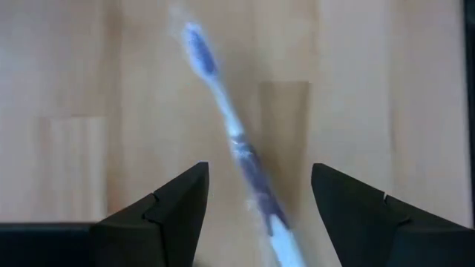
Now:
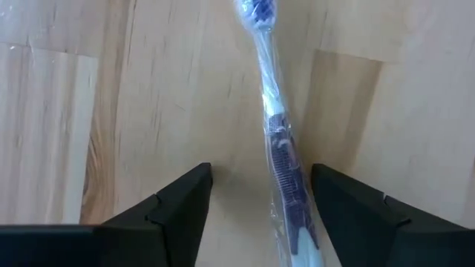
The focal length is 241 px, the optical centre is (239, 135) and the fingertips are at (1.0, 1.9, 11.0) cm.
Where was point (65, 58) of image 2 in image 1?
[78, 121]
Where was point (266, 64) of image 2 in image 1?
[223, 103]
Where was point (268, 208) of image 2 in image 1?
[243, 203]
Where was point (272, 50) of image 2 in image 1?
[224, 93]
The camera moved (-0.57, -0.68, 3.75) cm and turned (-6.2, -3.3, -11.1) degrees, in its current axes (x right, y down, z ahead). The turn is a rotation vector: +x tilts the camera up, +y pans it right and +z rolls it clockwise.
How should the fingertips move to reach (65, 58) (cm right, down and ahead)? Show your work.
Same point in image 1: (78, 121)
Lens distortion: small
With the camera's turn undone = (78, 121) rotated by (6.2, 3.3, 11.1) degrees = (103, 67)
Parallax in x = 103 - 65 = 38 px
Pixels from centre = 103 - 239 = -136 px
Depth = (focal length × move right - pixels from centre × move ahead) / parallax = (241 × (-0.57) - (-136) × 3.75) / 38 = (-137.37 - (-510)) / 38 = 372.63 / 38 = 9.8 cm
Right of the camera = (x - centre x) × depth / focal length = (65 - 239) × 9.8 / 241 = -7.1 cm
Down from the camera = (y - centre y) × depth / focal length = (58 - 135) × 9.8 / 241 = -3.1 cm
From the fingertips = (right, down, depth) - fingertips = (-7.1, -3.1, 9.8) - (1.0, 1.9, 11.0) = (-8.1, -5.0, -1.2) cm
If I closed now, would that point be between the fingertips? no
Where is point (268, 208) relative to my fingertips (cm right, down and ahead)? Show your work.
Same point in image 1: (243, 203)
Lens distortion: small
With the camera's turn undone = (243, 203) rotated by (6.2, 3.3, 11.1) degrees = (246, 177)
Parallax in y = 177 - 208 = -31 px
Pixels from centre = 177 - 135 = 42 px
Depth = (focal length × move down - pixels from centre × move ahead) / parallax = (241 × (-0.68) - 42 × 3.75) / (-31) = (-163.88 - 157.5) / (-31) = -321.38 / (-31) = 10.4 cm
Right of the camera = (x - centre x) × depth / focal length = (268 - 239) × 10.4 / 241 = 1.3 cm
Down from the camera = (y - centre y) × depth / focal length = (208 - 135) × 10.4 / 241 = 3.2 cm
From the fingertips = (right, down, depth) - fingertips = (1.3, 3.2, 10.4) - (1.0, 1.9, 11.0) = (0.3, 1.3, -0.6) cm
If I closed now, would that point be between the fingertips? maybe
